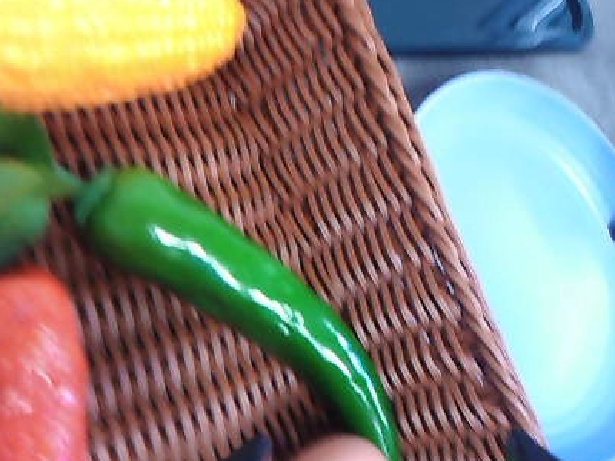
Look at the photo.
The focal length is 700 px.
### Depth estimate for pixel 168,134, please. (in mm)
About 266 millimetres from the camera.

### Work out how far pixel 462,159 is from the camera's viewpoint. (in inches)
Close to 14.0 inches.

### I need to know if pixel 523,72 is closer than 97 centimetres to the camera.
Yes.

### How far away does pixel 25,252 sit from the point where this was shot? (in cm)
22.6 centimetres.

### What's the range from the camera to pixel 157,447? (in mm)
Estimated at 226 millimetres.

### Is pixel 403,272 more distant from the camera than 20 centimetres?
Yes.

